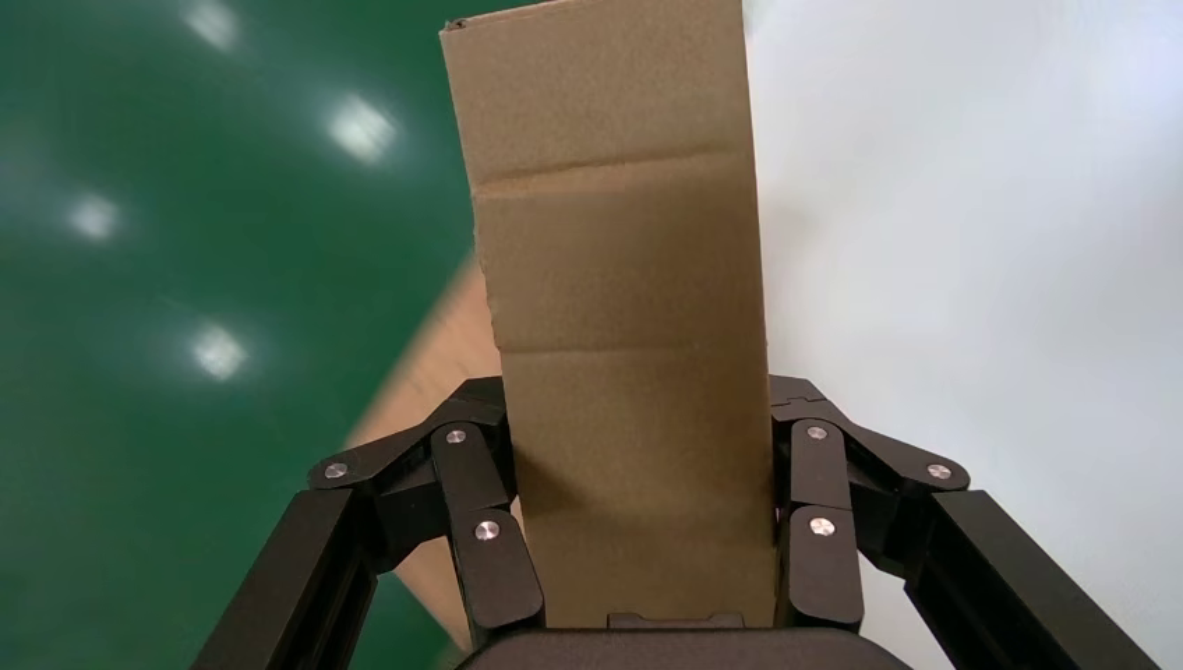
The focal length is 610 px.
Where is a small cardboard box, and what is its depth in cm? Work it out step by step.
Position in the image: (601, 83)
Edges: (494, 327), (762, 304)
Span in pixels = √((762 − 494)² + (327 − 304)²) = 269 px
True span ≈ 5.3 cm
Distance = focal length × true span / span in pixels = 610 × 5.3 / 269 = 12.0 cm
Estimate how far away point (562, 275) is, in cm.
12.0
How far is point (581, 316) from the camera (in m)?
0.121
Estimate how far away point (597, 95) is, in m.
0.111
